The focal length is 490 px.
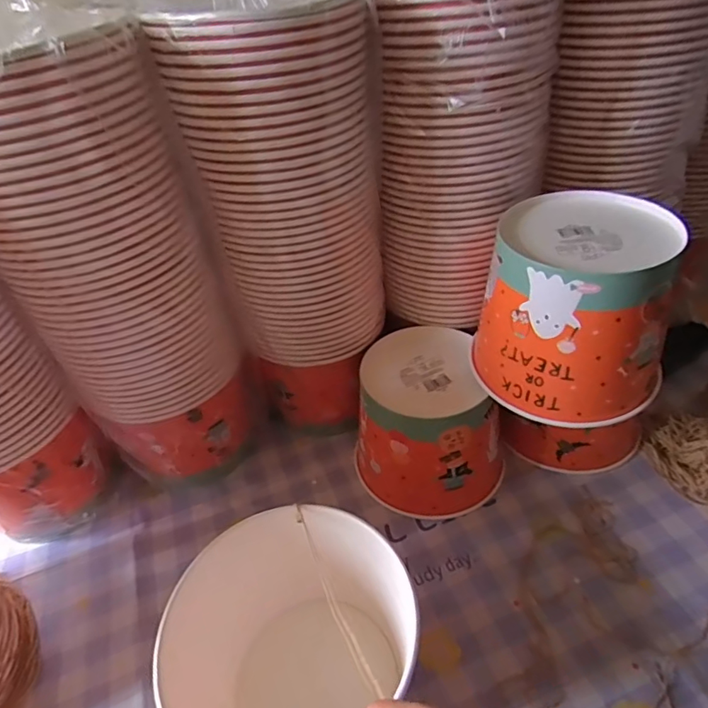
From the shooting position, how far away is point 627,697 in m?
0.38

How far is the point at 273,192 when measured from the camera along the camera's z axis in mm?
381

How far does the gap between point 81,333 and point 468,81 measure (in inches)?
13.83

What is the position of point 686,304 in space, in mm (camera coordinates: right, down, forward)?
(436, -65, 647)

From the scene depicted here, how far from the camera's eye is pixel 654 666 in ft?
1.28

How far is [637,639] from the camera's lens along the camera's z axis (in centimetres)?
41.0

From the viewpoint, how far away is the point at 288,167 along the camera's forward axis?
36.7cm

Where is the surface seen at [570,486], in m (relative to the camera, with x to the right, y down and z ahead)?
(0.227, 0.139, 0.518)

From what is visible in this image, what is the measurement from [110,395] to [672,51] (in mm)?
551

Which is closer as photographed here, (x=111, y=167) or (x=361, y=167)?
(x=111, y=167)

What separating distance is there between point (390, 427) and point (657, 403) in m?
0.38

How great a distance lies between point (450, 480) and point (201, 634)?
249 millimetres

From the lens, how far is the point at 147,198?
0.36 m

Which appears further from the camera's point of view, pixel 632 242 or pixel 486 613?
pixel 486 613

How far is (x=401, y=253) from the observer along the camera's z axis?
1.593 feet

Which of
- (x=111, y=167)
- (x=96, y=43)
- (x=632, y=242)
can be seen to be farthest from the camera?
(x=632, y=242)

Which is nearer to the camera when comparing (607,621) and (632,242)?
(632,242)

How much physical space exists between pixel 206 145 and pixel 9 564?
1.554 feet

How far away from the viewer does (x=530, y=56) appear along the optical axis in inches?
14.18

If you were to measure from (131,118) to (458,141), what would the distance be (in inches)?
9.51

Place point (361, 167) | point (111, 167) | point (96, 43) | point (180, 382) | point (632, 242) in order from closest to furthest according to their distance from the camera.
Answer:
point (96, 43)
point (111, 167)
point (632, 242)
point (361, 167)
point (180, 382)

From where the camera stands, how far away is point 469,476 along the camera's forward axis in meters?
0.48

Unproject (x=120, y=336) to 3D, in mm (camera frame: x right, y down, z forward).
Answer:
(-189, -14, 399)
